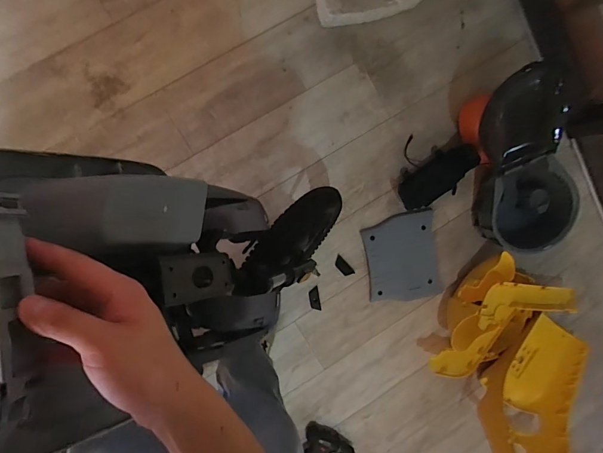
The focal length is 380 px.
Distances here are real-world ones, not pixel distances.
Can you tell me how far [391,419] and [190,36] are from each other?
139.7 centimetres

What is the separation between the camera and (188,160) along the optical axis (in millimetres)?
1100

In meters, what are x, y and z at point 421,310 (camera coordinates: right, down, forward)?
(0.413, 0.289, 1.302)

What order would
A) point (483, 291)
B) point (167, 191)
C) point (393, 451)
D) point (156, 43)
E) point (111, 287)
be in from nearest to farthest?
point (111, 287), point (167, 191), point (156, 43), point (483, 291), point (393, 451)

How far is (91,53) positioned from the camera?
1006 mm

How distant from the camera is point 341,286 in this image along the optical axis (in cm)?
124.3

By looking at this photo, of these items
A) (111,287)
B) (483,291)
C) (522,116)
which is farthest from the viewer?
(483,291)

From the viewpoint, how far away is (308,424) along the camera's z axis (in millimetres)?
1282

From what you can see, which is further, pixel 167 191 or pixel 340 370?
pixel 340 370

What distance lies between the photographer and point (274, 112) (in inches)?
43.83

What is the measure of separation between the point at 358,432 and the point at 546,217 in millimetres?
962

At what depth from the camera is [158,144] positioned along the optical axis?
42.51 inches

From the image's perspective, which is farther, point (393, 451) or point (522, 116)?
point (393, 451)

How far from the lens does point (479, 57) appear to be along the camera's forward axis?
120.4 cm

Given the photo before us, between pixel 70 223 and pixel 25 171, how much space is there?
3.37 inches

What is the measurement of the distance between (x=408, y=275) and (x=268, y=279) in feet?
2.472

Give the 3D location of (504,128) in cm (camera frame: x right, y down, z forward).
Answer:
(51.6, -25.0, 96.1)

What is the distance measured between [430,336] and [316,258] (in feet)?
1.592

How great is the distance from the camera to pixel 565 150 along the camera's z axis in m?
1.009

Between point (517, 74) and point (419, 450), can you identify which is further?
point (419, 450)

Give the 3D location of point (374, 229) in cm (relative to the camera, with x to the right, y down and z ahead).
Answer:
(23.7, 0.9, 122.3)

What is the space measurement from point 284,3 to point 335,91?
0.278 meters

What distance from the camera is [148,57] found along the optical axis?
3.404 ft
